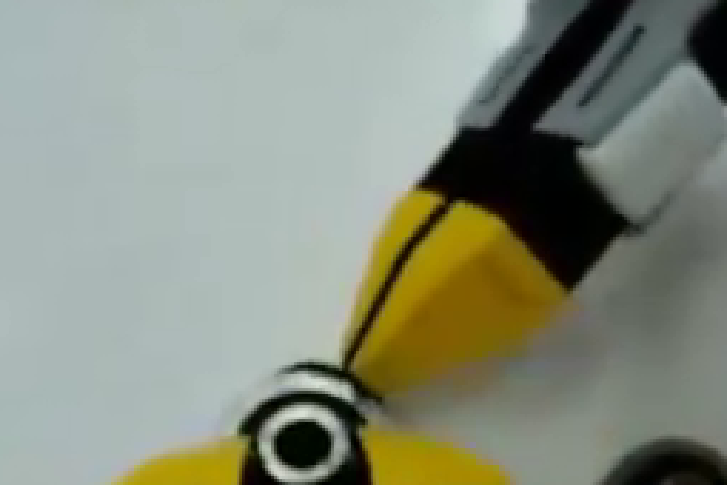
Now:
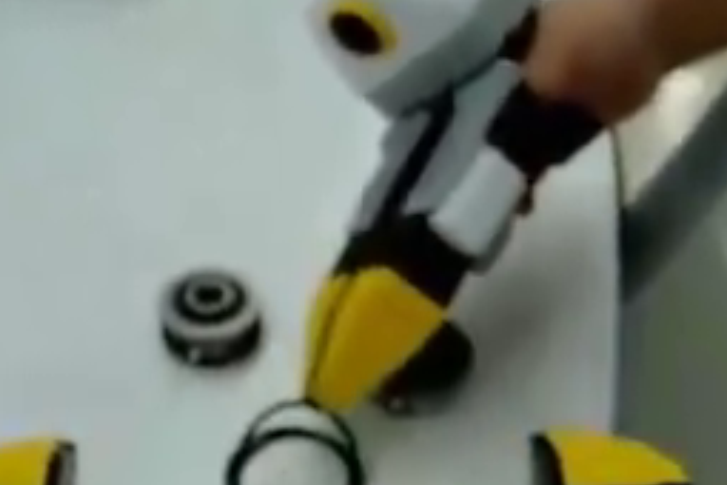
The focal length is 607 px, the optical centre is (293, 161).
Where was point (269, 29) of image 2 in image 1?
out of view
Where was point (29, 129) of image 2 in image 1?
[26, 98]
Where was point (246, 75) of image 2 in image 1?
out of view
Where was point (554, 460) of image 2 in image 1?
on the gripper
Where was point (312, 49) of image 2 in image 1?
out of view
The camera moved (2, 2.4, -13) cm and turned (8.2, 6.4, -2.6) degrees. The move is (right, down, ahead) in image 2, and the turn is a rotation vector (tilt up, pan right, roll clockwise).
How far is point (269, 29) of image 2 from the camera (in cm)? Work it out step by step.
In image 1: out of view, so can't triangulate
Depth by eye ≈ 57.6 cm
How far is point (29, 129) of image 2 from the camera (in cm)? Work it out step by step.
In image 1: (26, 98)
Lens distortion: too large to triangulate
Depth by eye ≈ 40.5 cm
